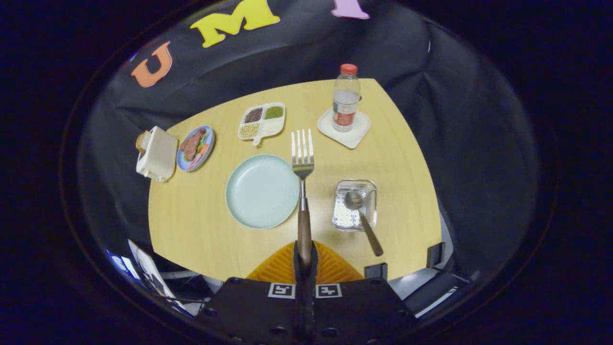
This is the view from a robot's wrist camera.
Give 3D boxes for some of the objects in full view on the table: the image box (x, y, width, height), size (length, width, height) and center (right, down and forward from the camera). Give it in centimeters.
- white divided dish: [238, 103, 48, 43]; [17.6, 15.2, 1.6]; [-14.6, -17.5, 46.5] cm

